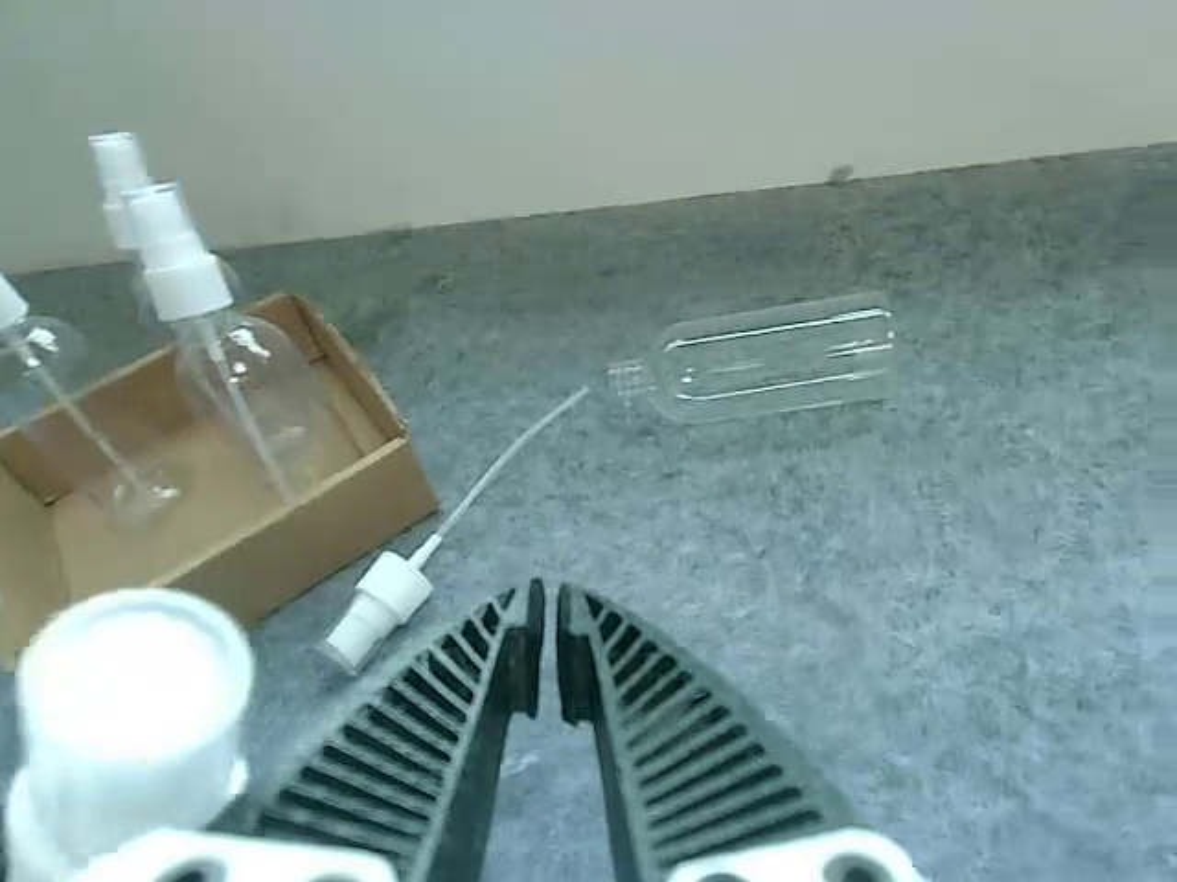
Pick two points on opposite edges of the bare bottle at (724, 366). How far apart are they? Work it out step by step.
Actual size ~ 12.3 cm
Edge pixels: (609, 383), (893, 343)
Size in the image = sqrt((893 - 609)**2 + (383 - 343)**2) = 287 px
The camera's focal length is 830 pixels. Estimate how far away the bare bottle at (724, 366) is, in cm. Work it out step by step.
Depth = focal length * actual size / size in the image = 830 * 12.3 / 287 = 35.6 cm
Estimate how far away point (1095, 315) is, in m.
0.336
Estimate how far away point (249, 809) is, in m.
0.080
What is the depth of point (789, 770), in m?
0.089
